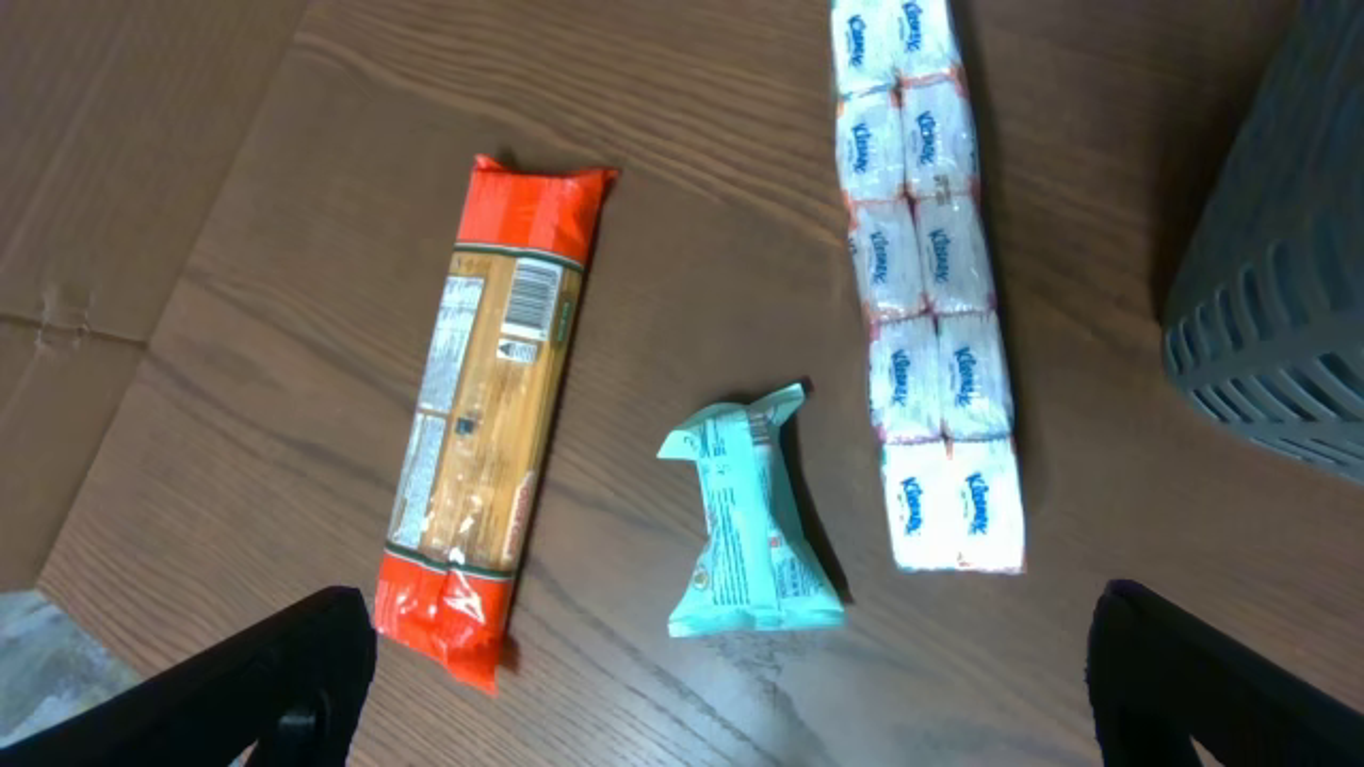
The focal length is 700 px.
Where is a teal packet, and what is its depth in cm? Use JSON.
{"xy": [744, 523], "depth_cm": 32.8}
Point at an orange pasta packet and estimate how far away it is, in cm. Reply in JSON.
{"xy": [489, 405], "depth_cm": 39.0}
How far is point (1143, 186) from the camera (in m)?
0.341
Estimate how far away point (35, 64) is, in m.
0.402
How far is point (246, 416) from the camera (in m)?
0.481
